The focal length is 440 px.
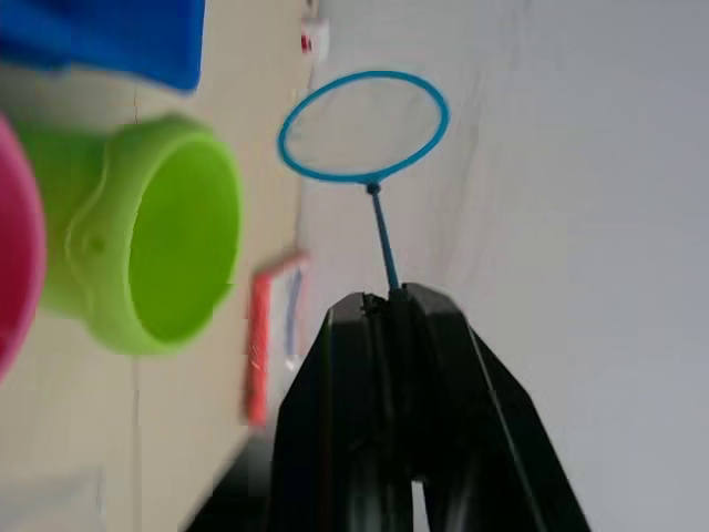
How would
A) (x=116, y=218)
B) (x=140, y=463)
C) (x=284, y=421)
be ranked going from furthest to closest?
(x=140, y=463) > (x=116, y=218) > (x=284, y=421)

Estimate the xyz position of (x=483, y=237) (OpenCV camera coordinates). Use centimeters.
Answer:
(19.3, -3.7, 64.6)

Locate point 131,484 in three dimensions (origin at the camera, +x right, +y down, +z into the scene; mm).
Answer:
(-200, 199, 385)

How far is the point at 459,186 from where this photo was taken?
2.212 feet

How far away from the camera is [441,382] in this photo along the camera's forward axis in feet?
0.21

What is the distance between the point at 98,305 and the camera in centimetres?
17.7

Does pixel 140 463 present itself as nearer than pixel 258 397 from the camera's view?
Yes

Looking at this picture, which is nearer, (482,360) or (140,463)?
(482,360)

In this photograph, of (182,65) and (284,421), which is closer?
(284,421)

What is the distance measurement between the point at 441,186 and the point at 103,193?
1.878 ft

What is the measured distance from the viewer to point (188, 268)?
9.41 inches

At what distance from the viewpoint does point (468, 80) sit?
2.089 feet

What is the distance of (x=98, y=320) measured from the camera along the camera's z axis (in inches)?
7.14

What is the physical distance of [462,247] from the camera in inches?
26.90

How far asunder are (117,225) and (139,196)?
0.01 m

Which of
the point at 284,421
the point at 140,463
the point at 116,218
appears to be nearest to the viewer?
the point at 284,421

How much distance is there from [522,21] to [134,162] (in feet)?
1.89

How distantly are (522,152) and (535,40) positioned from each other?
143 mm

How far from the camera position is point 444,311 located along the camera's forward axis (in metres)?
0.07

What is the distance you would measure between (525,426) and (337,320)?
0.03 metres

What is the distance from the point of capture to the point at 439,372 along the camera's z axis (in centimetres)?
6.4

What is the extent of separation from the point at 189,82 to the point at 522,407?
0.683ft

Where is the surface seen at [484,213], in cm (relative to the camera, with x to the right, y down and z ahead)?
(19.3, -7.2, 64.0)
